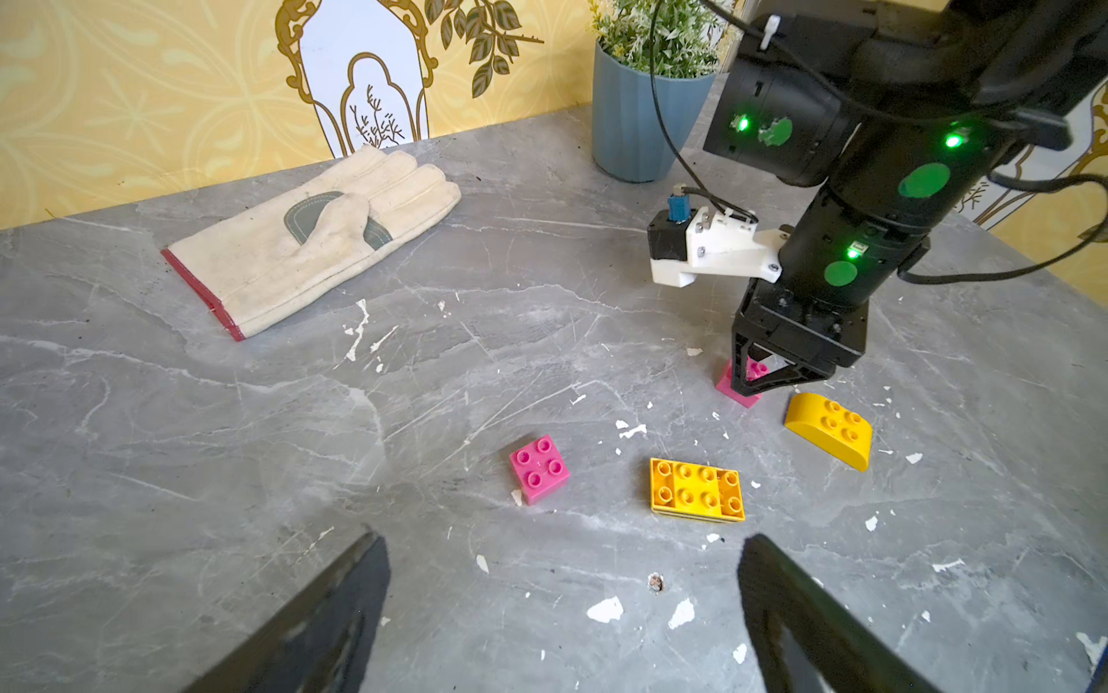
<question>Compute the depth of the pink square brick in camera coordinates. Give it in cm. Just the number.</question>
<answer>26.1</answer>
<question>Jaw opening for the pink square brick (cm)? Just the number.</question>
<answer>3.1</answer>
